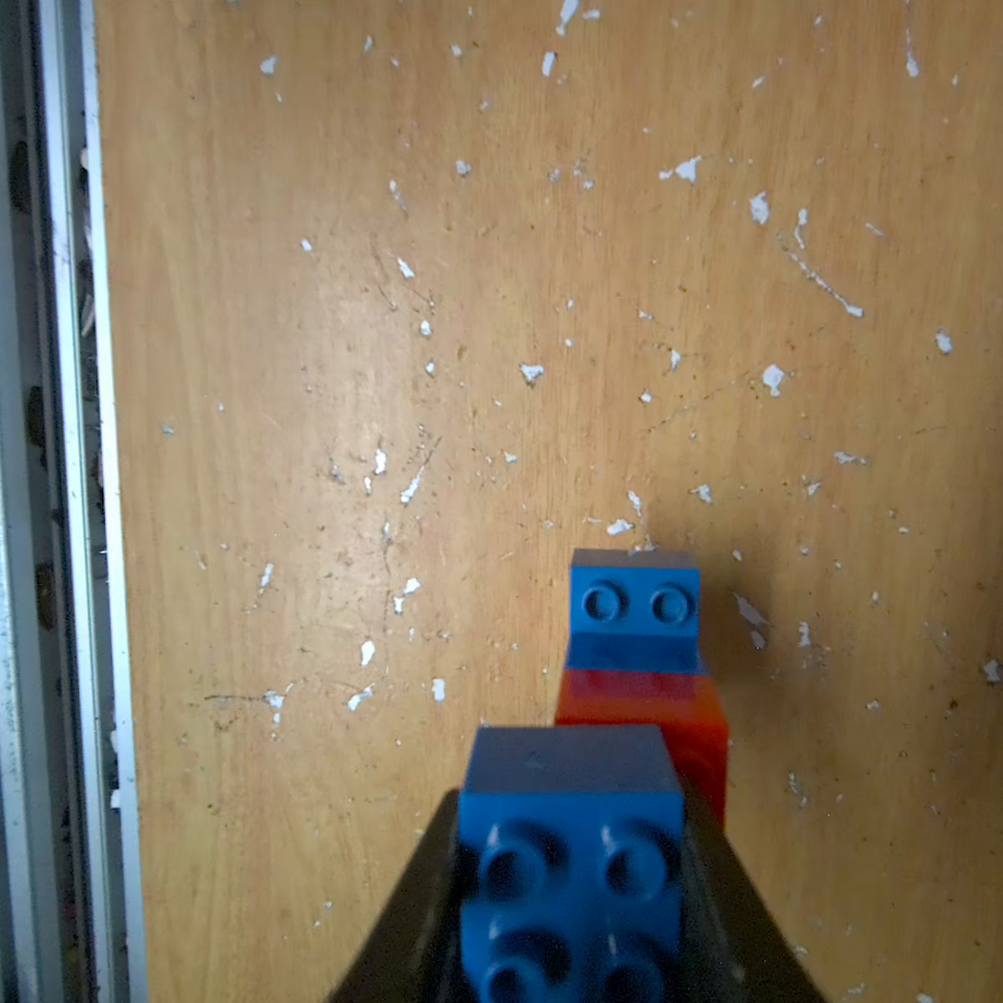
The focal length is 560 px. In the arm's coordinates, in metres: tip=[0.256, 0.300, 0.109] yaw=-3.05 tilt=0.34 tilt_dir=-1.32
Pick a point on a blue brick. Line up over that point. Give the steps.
Blue brick: pixel (572, 802)
Spot straight below the gripper: (555, 817)
Gap right in the picture ≈ 0.003 m
Gap up in the picture ≈ 0.015 m
Picture right, in the arm's axes = (cos(yaw), sin(yaw)) = (cos(-3.05), sin(-3.05)) = (-0.996, -0.091)
Picture up, in the arm's axes = (-sin(yaw), cos(yaw)) = (0.091, -0.996)
Move = gap right × picture right + gap up × picture up = 0.003 × (-0.996, -0.091) + 0.015 × (0.091, -0.996) = (-0.002, -0.015) m
Goal = tip + move = (0.256, 0.300) + (-0.002, -0.015) = (0.254, 0.285) m
Distance to move = √((-0.002)² + (-0.015)²) = 0.015 m
Already lined up (within 0.02 m)? 0.015 < 0.02, so yes
